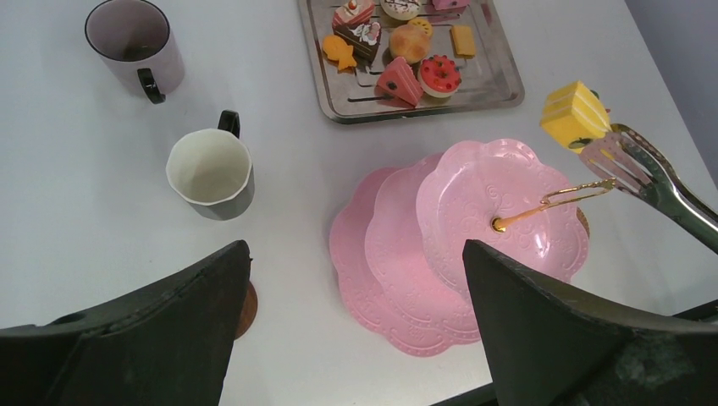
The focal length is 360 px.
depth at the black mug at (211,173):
452 mm
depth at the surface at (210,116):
504 mm
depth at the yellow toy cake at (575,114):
260 mm
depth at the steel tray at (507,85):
623 mm
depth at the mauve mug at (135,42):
480 mm
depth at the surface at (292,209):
492 mm
